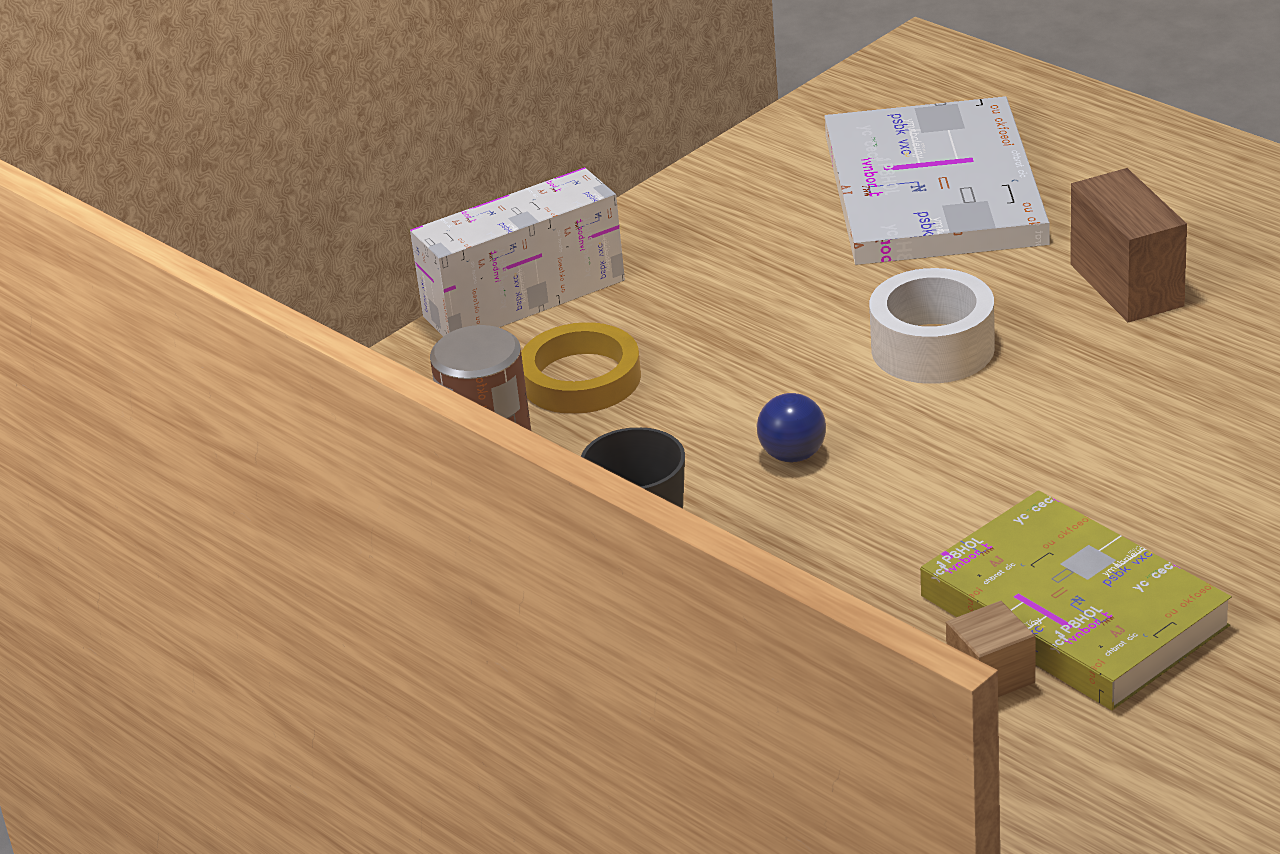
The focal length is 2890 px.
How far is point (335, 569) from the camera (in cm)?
181.1
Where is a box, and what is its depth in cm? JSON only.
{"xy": [934, 181], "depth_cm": 265.8}
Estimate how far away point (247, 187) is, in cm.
267.2
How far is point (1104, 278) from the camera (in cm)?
251.0
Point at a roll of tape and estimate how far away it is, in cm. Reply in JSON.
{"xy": [935, 344], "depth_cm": 241.6}
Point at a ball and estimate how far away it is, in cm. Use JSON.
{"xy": [791, 427], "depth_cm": 232.8}
